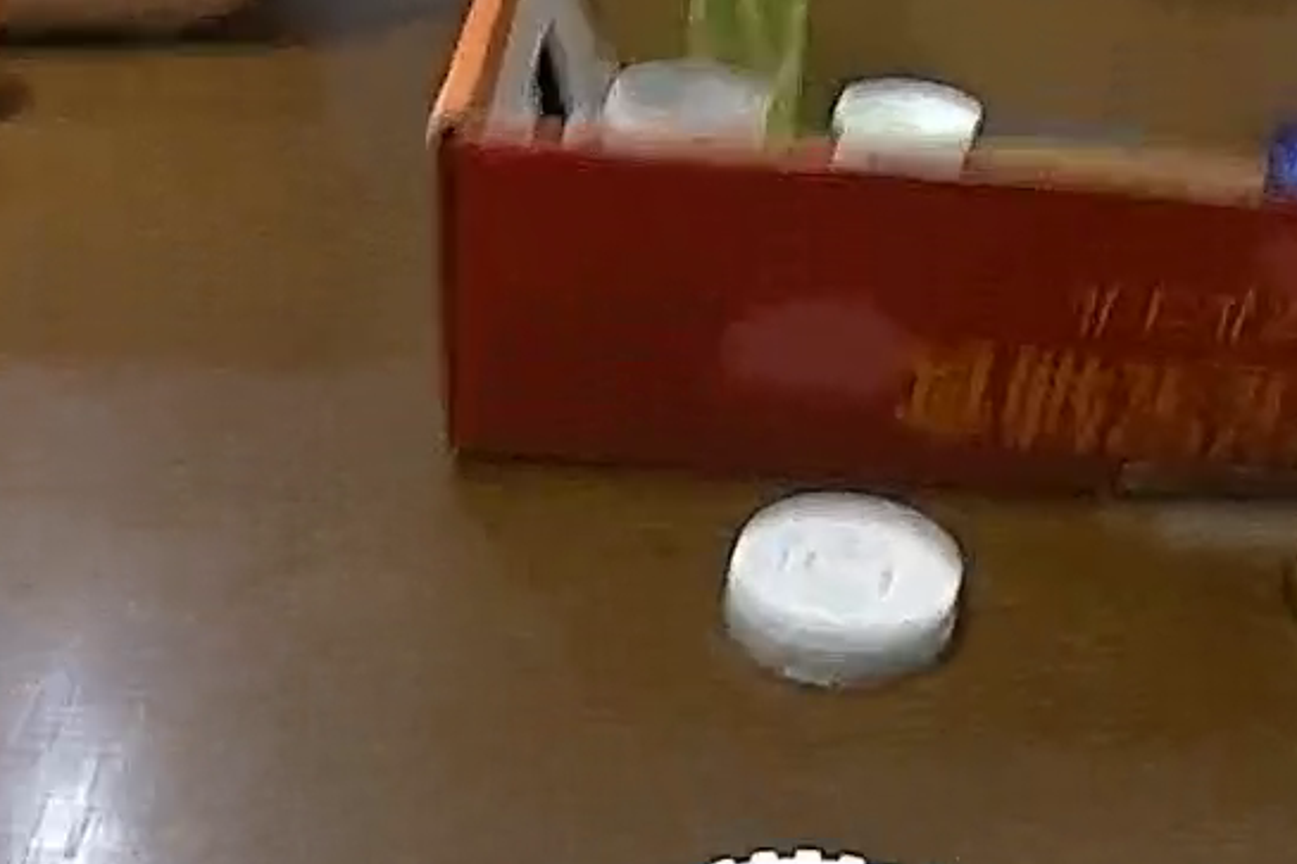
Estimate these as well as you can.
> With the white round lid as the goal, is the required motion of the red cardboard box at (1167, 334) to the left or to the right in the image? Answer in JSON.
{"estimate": "left"}
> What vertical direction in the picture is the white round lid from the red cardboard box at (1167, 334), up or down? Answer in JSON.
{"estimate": "down"}
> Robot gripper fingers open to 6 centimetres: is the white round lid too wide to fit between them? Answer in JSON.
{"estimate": false}
